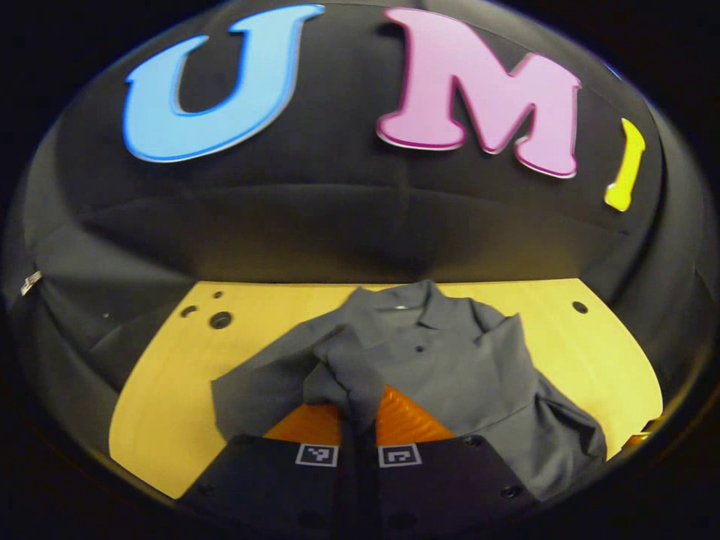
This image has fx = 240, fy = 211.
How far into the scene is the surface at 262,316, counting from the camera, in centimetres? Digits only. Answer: 42.2
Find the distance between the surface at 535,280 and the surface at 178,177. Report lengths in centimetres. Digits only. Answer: 81.8
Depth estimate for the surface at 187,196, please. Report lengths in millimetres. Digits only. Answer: 305
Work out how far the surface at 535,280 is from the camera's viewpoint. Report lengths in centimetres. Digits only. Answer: 51.3
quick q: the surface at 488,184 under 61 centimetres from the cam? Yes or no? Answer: yes
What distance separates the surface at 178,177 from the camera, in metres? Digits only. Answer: 0.274
